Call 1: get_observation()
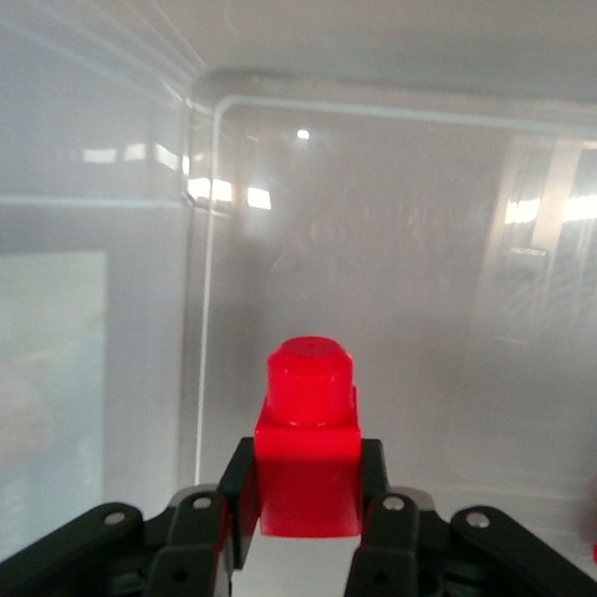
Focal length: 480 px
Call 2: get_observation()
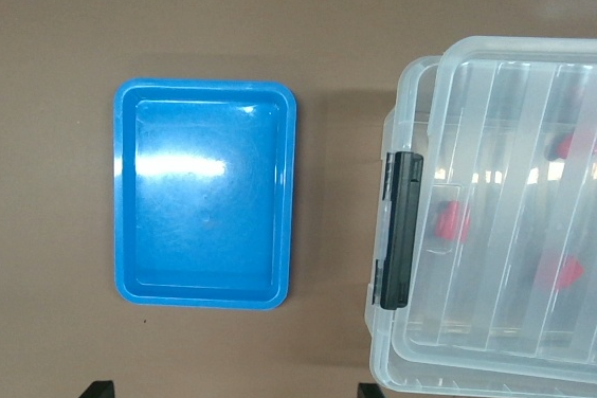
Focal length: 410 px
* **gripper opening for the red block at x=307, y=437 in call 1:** 3.0 cm
